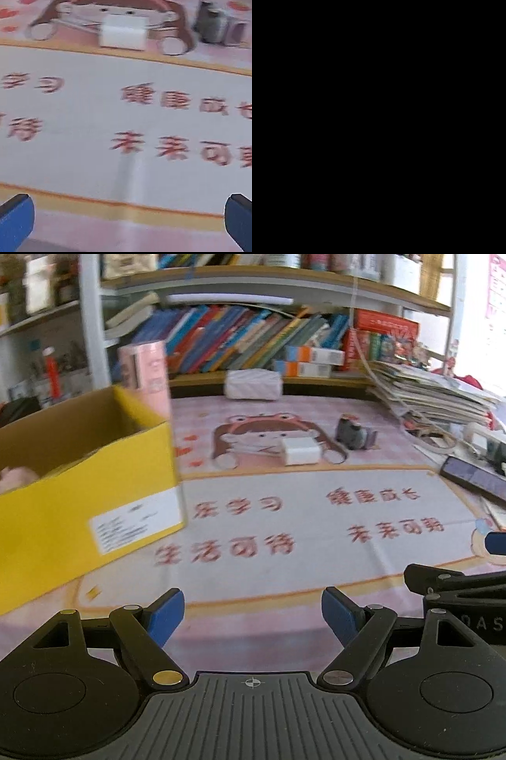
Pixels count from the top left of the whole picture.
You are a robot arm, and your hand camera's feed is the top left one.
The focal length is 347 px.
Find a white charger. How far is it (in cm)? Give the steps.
Location: (124, 31)
Edge pixels: (99, 29), (148, 33)
Apparent size = √((148 − 99)² + (33 − 29)²) = 49 px
Actual size ≈ 5.3 cm
Distance from the camera = focal length × actual size / apparent size = 347 × 5.3 / 49 = 37.5 cm
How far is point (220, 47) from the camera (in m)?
0.411
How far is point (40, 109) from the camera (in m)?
0.301
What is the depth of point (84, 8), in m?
0.461
